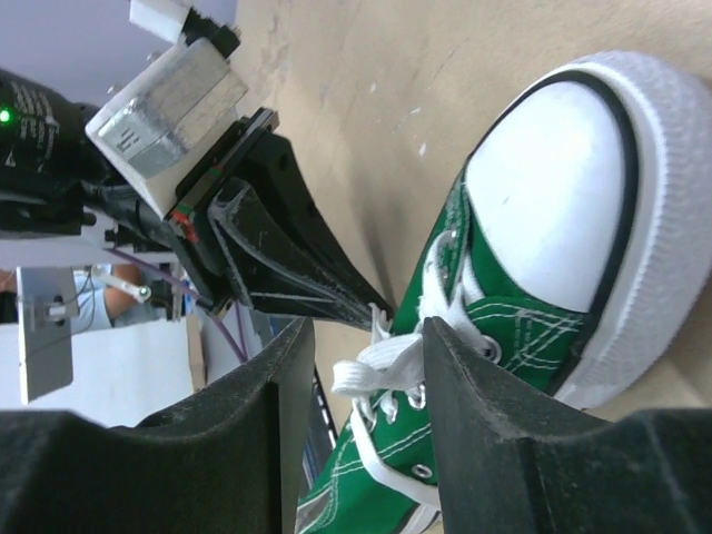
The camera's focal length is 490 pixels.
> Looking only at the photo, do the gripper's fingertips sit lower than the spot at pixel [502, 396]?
no
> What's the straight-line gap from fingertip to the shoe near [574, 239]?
0.064 m
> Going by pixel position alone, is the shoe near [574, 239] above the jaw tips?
yes
